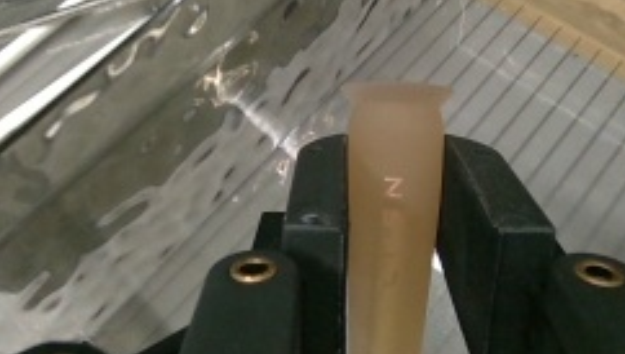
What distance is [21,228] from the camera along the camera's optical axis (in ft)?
0.533

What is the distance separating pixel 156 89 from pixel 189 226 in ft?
0.207

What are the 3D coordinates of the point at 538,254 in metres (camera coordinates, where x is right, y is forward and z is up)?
(0.028, 0.070, -0.010)

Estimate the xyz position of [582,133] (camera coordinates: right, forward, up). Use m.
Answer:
(0.111, 0.225, 0.018)

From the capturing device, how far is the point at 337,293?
0.075 metres

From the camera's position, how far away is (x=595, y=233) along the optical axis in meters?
0.206

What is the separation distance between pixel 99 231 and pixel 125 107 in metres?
0.042

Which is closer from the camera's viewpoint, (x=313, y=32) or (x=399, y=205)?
(x=399, y=205)

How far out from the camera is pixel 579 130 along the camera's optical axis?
8.86 inches

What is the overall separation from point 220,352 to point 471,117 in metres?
0.197

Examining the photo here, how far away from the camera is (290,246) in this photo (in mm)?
74

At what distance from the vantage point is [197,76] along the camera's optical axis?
0.610ft

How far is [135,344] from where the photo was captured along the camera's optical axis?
21.4 cm

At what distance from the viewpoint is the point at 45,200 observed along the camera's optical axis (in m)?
0.164

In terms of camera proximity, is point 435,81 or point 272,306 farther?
point 435,81

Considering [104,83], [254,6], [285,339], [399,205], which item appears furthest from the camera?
[254,6]

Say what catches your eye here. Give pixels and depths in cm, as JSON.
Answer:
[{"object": "pale tan handle", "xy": [391, 218], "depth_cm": 8.8}]

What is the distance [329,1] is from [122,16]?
0.126m
